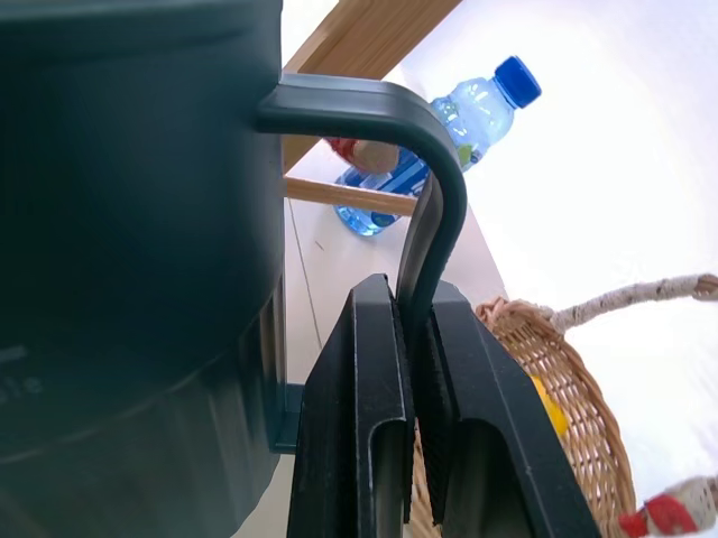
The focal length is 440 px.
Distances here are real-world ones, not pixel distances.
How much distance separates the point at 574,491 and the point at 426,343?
28mm

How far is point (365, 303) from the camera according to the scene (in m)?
0.076

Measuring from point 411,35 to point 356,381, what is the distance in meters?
0.122

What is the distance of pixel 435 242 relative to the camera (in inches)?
2.67

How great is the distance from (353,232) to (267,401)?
0.338 meters

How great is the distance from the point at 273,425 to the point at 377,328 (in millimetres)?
51

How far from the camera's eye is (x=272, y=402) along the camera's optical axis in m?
0.100

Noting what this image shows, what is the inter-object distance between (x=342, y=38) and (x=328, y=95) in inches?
3.74

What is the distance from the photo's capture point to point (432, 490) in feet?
0.229

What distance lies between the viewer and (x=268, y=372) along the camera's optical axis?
3.48 inches

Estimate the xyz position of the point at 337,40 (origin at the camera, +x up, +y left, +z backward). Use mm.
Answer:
(74, 5, -143)

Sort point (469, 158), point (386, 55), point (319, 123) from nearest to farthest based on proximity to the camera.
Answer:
point (319, 123)
point (386, 55)
point (469, 158)

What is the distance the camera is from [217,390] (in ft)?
0.252

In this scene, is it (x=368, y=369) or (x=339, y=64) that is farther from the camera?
(x=339, y=64)

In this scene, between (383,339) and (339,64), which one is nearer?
(383,339)

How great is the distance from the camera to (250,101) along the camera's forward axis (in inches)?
2.41

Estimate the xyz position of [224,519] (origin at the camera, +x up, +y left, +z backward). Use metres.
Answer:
(-0.062, 0.031, -0.108)

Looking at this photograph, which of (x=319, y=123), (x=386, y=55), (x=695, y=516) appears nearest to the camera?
(x=319, y=123)

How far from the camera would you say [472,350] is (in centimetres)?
6.8

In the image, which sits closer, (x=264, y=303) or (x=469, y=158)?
(x=264, y=303)

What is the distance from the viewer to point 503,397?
62mm

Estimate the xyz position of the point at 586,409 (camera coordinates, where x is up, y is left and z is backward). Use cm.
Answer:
(-11.0, -18.1, -34.1)
